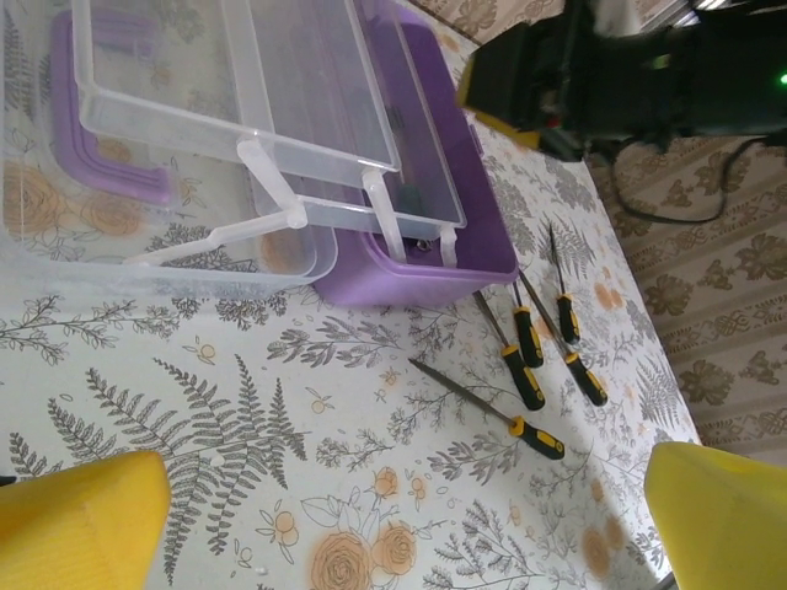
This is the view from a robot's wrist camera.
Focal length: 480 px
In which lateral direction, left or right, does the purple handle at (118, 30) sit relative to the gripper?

Left

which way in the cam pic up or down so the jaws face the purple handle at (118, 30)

Up

